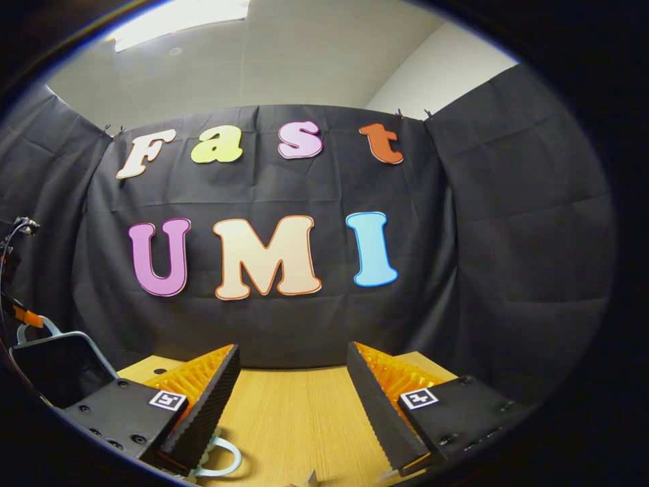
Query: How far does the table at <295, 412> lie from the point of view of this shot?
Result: Roughly 40.7 cm.
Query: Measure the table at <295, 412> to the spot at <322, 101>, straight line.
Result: Roughly 276.3 cm.
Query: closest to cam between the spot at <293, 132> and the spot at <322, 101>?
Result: The spot at <293, 132>.
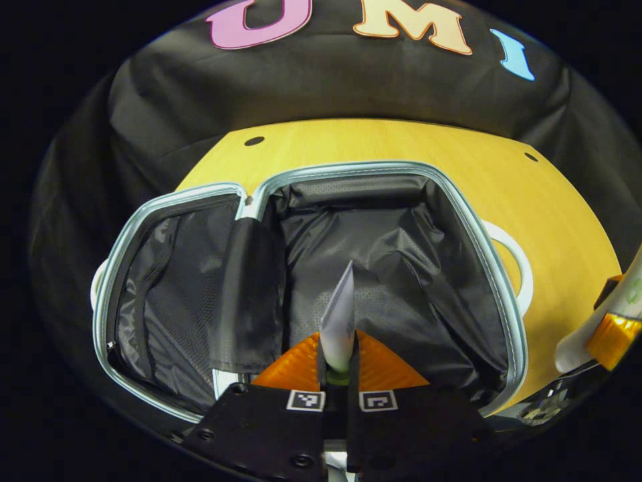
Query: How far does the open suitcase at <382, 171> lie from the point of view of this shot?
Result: Roughly 23.6 cm.
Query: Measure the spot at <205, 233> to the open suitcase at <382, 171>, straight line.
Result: Roughly 24.0 cm.
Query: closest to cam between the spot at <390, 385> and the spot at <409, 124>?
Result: The spot at <390, 385>.
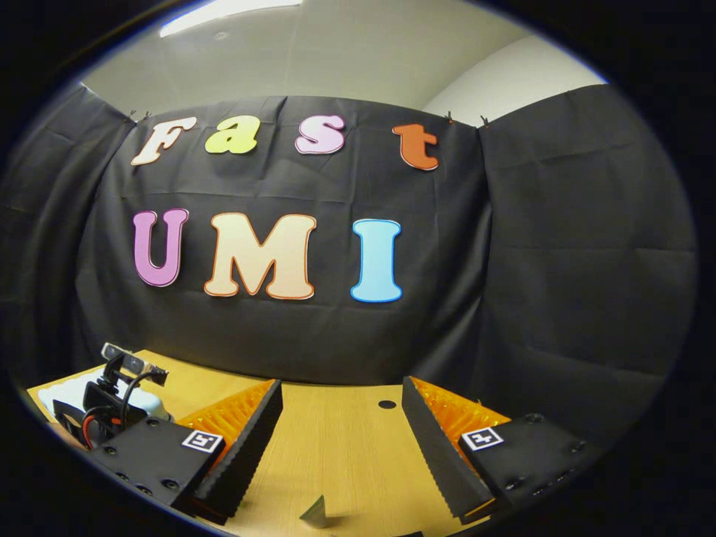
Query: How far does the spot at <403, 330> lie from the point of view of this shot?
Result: Roughly 77.3 cm.
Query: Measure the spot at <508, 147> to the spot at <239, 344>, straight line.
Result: Roughly 146.0 cm.
